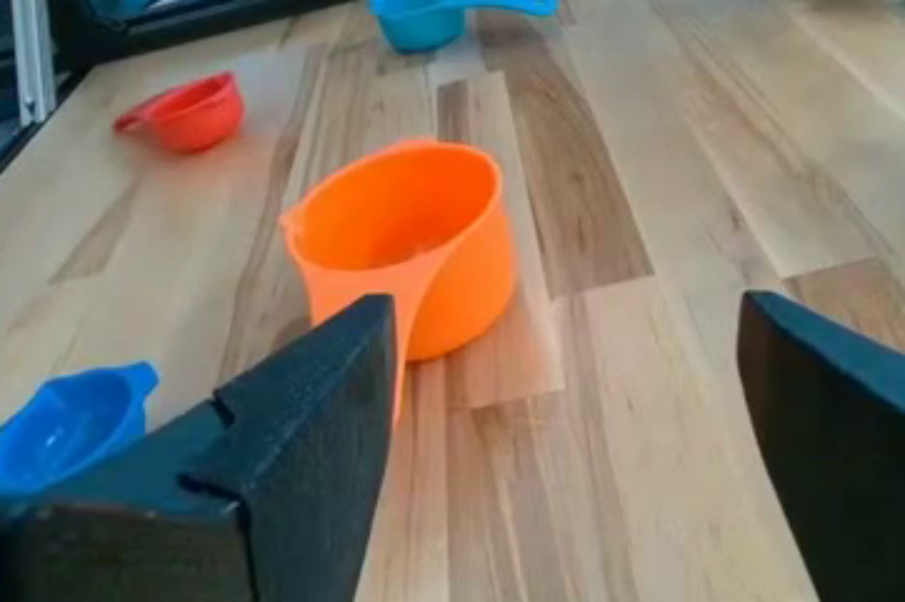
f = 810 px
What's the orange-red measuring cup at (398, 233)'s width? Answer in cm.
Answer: Around 7.6 cm across.
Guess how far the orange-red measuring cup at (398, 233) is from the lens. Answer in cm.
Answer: It's roughly 34.4 cm from the lens.
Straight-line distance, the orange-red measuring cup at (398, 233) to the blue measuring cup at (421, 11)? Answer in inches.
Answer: Somewhere around 10.1 in.
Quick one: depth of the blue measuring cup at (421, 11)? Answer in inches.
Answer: 22.0 in, roughly.
